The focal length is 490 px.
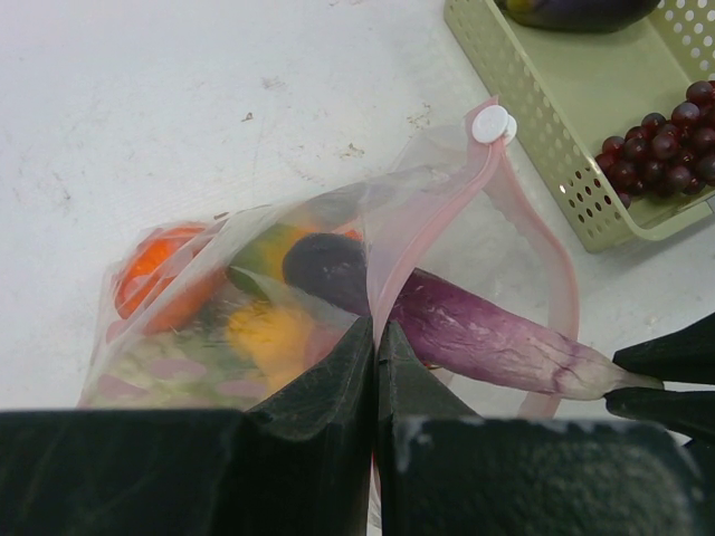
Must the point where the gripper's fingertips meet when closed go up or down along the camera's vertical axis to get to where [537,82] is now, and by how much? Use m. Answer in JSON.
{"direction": "up", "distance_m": 0.158}

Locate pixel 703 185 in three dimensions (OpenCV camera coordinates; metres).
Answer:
(0.285, -0.068, 0.374)

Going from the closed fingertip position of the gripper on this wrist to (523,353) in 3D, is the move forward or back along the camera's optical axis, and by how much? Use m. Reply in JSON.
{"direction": "forward", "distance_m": 0.045}

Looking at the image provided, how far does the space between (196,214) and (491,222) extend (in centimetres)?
24.9

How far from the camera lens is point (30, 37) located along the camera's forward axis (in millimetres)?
447

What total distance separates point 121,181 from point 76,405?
0.593ft

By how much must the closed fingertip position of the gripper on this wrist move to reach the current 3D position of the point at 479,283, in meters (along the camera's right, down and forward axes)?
(0.096, -0.006, 0.252)

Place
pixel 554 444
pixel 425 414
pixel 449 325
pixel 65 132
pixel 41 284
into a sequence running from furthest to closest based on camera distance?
pixel 65 132 → pixel 41 284 → pixel 449 325 → pixel 425 414 → pixel 554 444

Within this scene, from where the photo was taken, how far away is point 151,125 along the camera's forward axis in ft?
1.409

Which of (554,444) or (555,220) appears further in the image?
(555,220)

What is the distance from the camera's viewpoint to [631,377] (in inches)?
7.40

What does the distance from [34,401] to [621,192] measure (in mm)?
493

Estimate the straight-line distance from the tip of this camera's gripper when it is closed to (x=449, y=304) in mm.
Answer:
57

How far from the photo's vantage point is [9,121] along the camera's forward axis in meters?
0.428

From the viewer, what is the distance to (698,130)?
1.214 feet

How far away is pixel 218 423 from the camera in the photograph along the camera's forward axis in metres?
0.034

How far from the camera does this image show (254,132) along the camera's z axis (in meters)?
0.430

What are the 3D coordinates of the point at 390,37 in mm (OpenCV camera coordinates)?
(32, -217, 454)

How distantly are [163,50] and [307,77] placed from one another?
0.130 meters

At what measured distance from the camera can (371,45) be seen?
1.483 feet

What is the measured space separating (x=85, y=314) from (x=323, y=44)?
0.309m

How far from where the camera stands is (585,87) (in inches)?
17.50

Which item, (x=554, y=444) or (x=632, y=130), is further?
(x=632, y=130)

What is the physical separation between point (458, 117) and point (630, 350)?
0.998 feet

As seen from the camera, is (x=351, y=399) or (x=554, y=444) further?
(x=351, y=399)

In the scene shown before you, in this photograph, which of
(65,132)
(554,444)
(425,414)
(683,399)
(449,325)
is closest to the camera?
(554,444)

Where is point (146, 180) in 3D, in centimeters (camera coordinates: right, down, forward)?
(-17.5, -7.3, 41.8)
